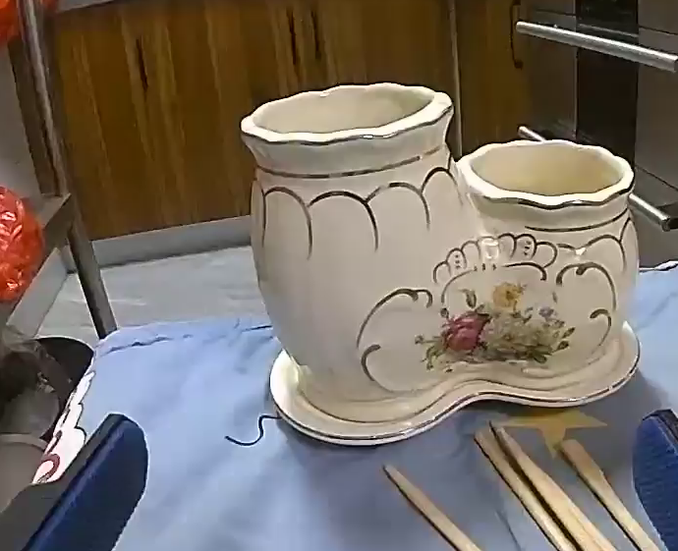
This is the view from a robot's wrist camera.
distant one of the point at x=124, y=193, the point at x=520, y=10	The point at x=124, y=193.
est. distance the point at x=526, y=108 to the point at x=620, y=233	102.0 cm.
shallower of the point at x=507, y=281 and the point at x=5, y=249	The point at x=507, y=281.
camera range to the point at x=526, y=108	116.3 cm.
